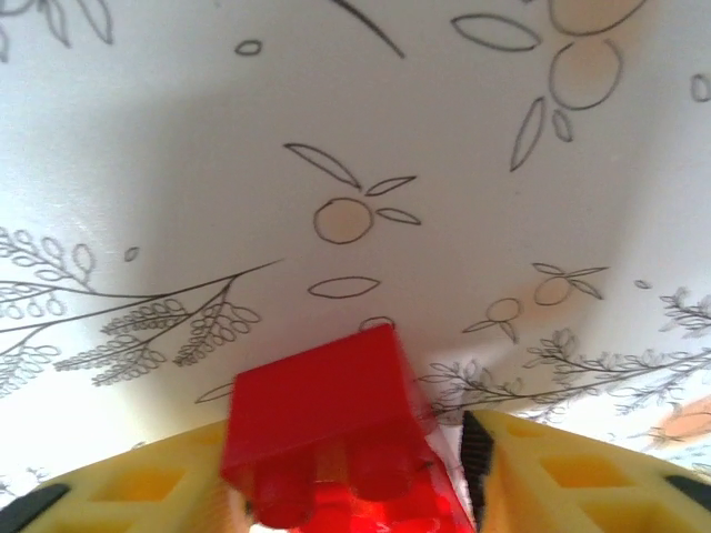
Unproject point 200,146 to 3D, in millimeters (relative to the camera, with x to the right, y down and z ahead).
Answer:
(-20, -15, 55)

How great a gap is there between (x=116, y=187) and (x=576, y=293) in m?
0.07

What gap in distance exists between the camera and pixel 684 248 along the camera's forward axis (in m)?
0.07

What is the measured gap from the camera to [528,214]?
66mm

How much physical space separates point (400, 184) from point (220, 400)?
0.05 m

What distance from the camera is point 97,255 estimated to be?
0.06 m

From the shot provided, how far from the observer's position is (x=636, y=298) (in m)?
0.08

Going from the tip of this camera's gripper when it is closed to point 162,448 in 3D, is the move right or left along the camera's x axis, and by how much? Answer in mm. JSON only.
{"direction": "left", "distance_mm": 34}

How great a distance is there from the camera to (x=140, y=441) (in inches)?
3.50

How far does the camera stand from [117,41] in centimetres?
4.8

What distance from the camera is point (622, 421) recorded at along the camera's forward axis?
10.4cm

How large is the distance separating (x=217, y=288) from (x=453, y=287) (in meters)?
0.04

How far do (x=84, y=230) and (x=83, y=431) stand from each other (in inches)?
1.90

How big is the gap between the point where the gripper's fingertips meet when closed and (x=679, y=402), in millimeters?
75

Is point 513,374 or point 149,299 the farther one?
point 513,374

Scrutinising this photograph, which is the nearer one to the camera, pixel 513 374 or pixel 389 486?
pixel 389 486

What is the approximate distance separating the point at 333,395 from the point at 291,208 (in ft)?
0.10

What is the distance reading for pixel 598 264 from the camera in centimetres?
7.4

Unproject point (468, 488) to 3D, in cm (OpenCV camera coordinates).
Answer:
(2.3, 4.6, 8.9)

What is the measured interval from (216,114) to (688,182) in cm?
7.0

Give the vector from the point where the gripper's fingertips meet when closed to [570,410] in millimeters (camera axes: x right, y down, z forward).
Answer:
(47, -3, 5)

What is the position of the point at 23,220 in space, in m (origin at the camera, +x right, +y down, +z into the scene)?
(-0.046, -0.006, 0.058)

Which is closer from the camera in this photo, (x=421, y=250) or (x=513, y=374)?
(x=421, y=250)

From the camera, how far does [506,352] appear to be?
0.276 ft
